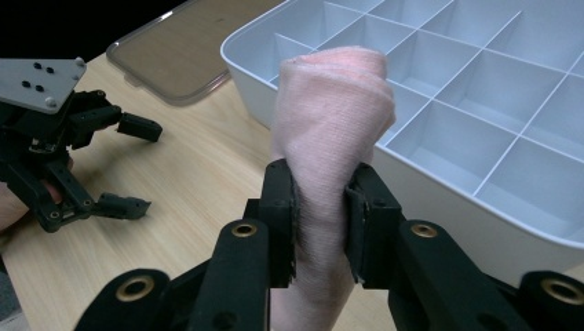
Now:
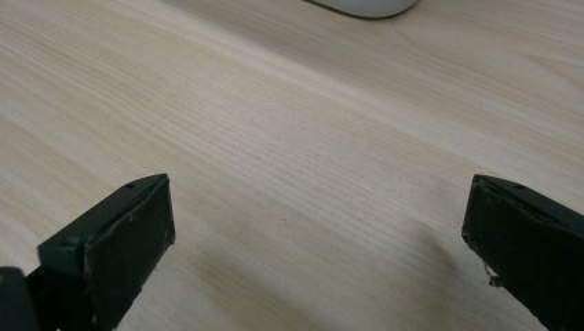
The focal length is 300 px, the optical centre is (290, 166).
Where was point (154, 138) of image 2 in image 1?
out of view
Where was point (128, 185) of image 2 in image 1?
on the gripper
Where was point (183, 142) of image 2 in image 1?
out of view
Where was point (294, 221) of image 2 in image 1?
out of view
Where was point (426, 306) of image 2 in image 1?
out of view
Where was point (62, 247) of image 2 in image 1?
on the gripper
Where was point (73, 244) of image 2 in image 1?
on the gripper
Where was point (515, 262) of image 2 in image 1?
on the gripper
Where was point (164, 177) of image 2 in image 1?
on the gripper
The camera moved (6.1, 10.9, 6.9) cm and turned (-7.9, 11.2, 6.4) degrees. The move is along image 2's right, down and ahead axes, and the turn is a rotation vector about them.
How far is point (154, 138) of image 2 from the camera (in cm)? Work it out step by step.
Same point in image 1: out of view, so can't triangulate
Depth by eye ≈ 13.2 cm
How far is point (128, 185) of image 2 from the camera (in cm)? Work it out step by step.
Same point in image 1: it moves with the camera, so can't triangulate
Depth by eye ≈ 7.8 cm
